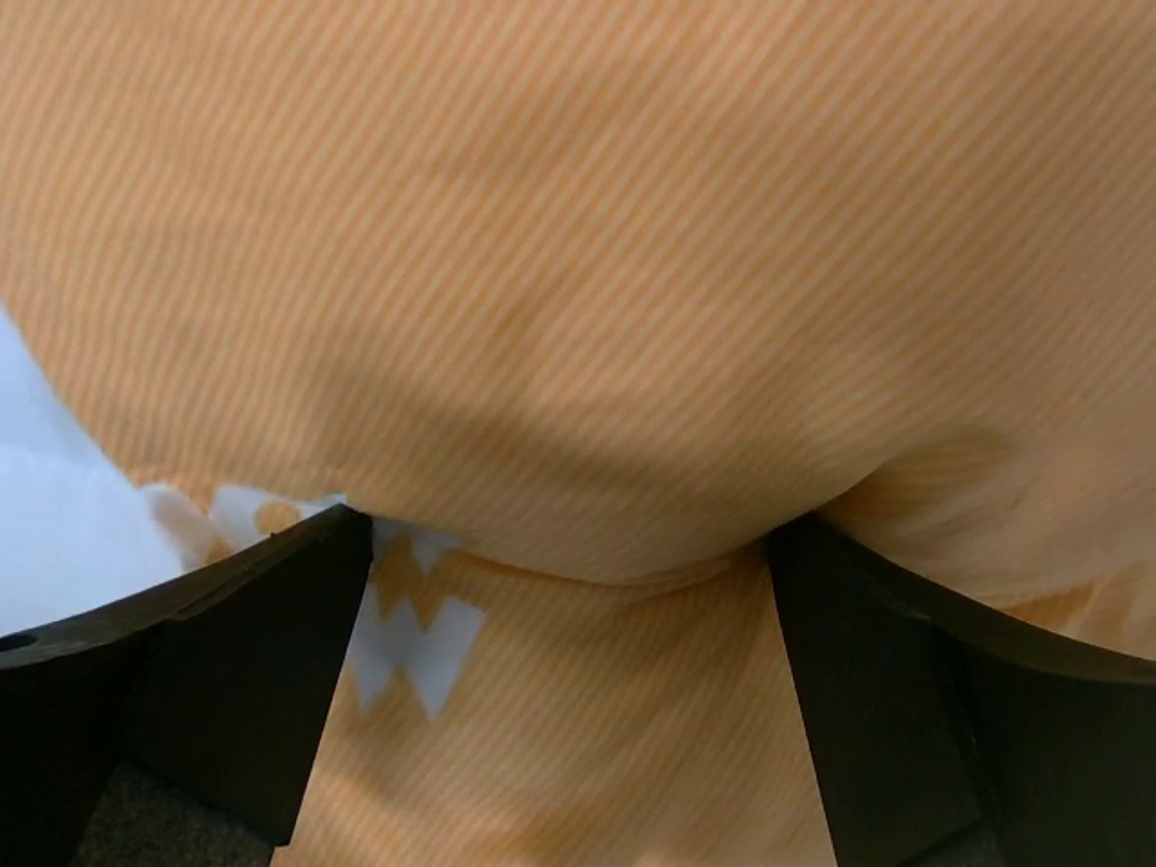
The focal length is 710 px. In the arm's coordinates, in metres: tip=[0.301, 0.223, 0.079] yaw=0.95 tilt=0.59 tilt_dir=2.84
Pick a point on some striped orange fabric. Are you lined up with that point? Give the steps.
Striped orange fabric: at (600, 288)
Spot straight below the gripper: (566, 519)
Error right in the image ~ 0.014 m
Error up in the image ~ 0.052 m
Image right, in the arm's axes = (cos(yaw), sin(yaw)) = (cos(0.95), sin(0.95)) = (0.582, 0.813)
Image up, in the arm's axes = (-sin(yaw), cos(yaw)) = (-0.813, 0.582)
Move = error right * image right + error up * image up = 0.014 * (0.582, 0.813) + 0.052 * (-0.813, 0.582) = (-0.034, 0.042) m
Goal = tip + move = (0.301, 0.223) + (-0.034, 0.042) = (0.267, 0.265) m
Length of the move = sqrt((-0.034)**2 + 0.042**2) = 0.054 m
Lined up (within 0.02 m)? 0.054 >= 0.02, so no
